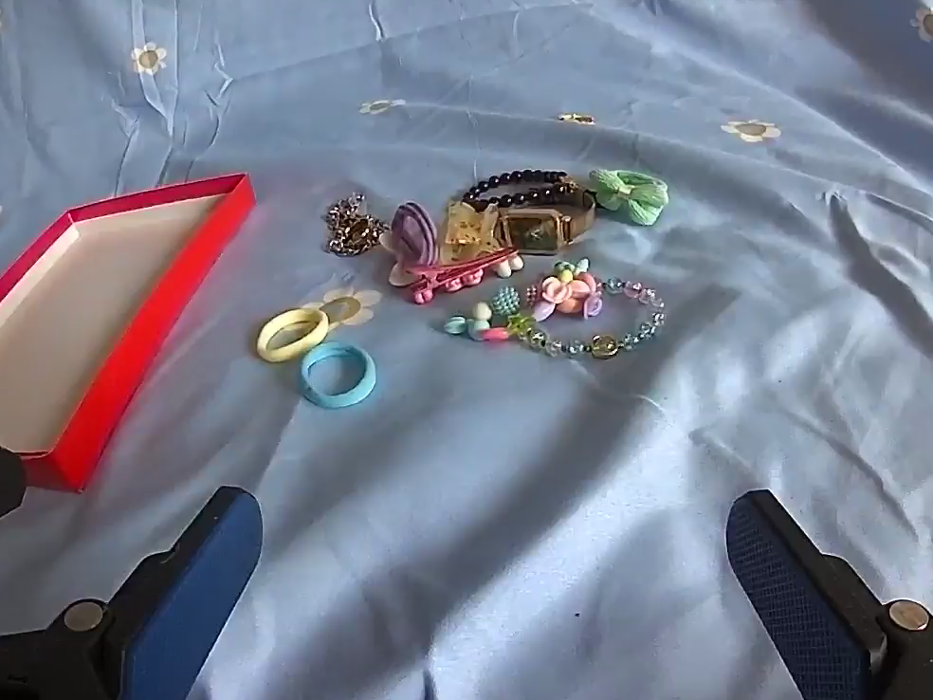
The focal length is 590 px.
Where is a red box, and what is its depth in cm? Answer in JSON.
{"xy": [48, 358], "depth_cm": 31.2}
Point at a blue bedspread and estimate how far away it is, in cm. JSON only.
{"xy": [496, 657], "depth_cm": 14.7}
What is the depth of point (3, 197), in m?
0.59
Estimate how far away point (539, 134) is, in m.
0.41
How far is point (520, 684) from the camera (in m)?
0.14
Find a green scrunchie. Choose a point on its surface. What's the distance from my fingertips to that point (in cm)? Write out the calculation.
Where the fingertips would meet: at (494, 489), depth ~ 12.9 cm
Green scrunchie: at (628, 191), depth ~ 30.8 cm
Forward = object depth - fingertip depth = 30.8 - 12.9 = 17.9 cm
Right of the fingertips ~ 7.4 cm
Down from the fingertips ~ -11.1 cm
Distance = sqrt(forward**2 + right**2 + down**2) = sqrt(17.9**2 + 7.4**2 + (-11.1)**2) = 22.3 cm
